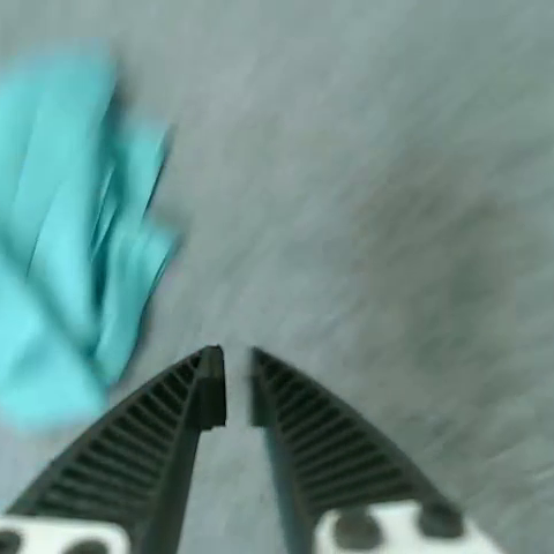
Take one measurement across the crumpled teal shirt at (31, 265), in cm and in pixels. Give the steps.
True size ≈ 19.9 cm
Edge pixels: (31, 59), (31, 426)
Size in the image = 426 - 59 = 367 px
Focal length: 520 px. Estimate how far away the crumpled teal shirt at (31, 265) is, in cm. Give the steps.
Distance from the camera = focal length × true size / size in the image = 520 × 19.9 / 367 = 28.2 cm
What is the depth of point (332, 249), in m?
0.284
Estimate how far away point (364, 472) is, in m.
0.089
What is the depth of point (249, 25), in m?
0.294
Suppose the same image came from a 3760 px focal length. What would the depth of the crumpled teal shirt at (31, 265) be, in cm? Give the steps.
Distance from the camera = focal length × true size / size in the image = 3760 × 19.9 / 367 = 203.9 cm
